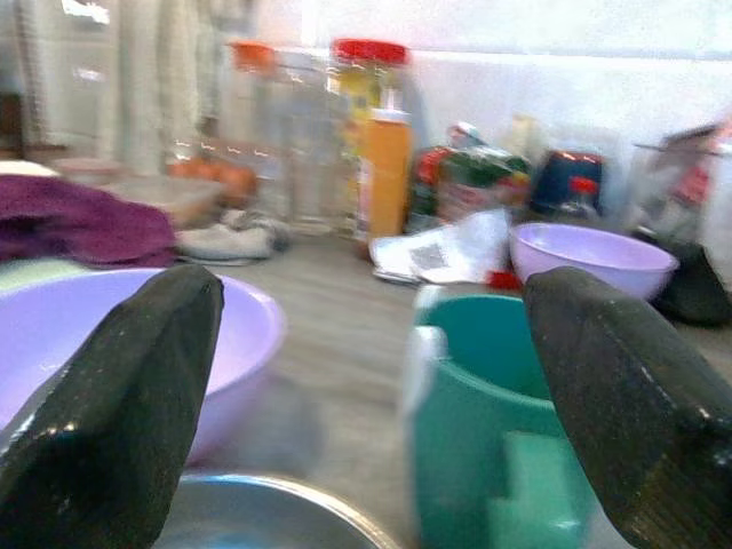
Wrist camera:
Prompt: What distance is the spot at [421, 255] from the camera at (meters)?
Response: Around 0.497 m.

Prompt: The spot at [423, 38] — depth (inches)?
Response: Around 25.3 in.

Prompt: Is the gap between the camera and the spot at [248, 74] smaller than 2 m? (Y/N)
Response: Y.

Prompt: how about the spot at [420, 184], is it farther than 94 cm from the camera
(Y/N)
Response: N.

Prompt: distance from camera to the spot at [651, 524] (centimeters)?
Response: Around 6.1 cm.

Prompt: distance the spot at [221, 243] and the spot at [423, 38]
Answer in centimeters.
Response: Around 40.4 cm.

